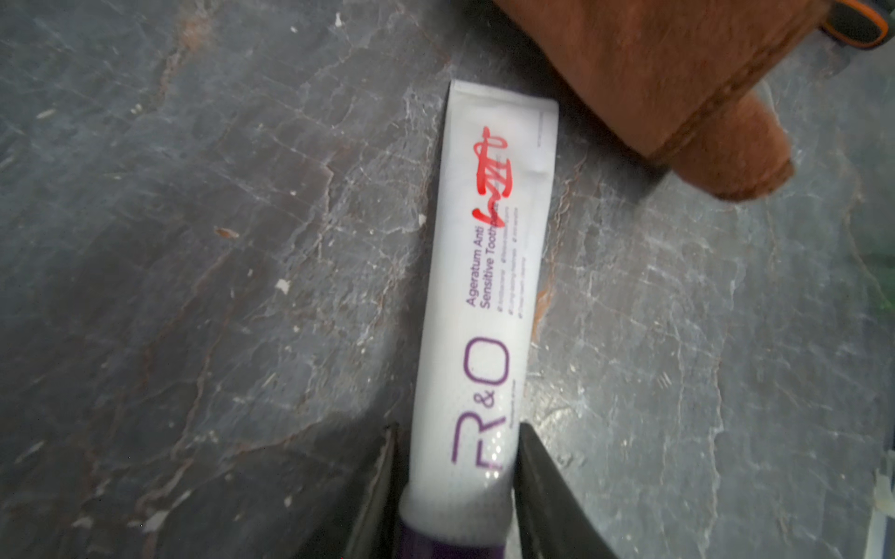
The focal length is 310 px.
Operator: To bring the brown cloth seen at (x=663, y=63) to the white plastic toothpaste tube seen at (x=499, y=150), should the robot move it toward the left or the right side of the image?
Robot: left
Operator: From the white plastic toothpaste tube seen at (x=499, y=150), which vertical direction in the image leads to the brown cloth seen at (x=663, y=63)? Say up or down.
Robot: up
